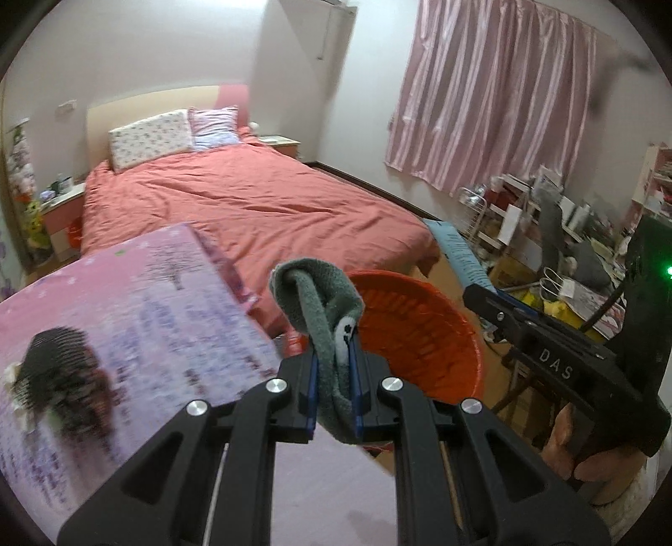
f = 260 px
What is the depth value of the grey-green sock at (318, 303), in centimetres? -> 11.1 centimetres
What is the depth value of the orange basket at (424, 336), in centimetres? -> 41.5 centimetres
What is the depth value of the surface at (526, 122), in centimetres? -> 140.2 centimetres
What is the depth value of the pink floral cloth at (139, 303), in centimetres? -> 27.1 centimetres
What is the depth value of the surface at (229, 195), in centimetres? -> 112.7 centimetres
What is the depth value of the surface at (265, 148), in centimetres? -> 183.0 centimetres
